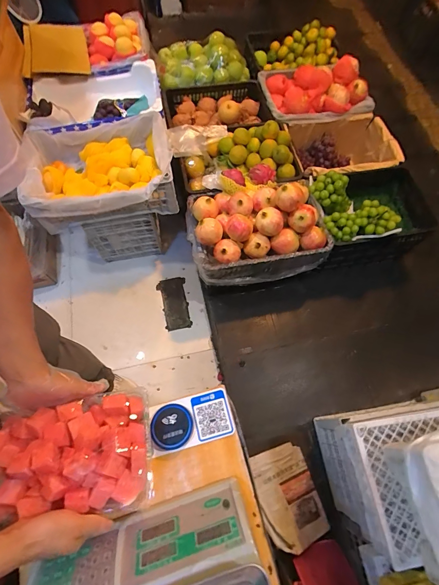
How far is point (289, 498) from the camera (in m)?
0.976
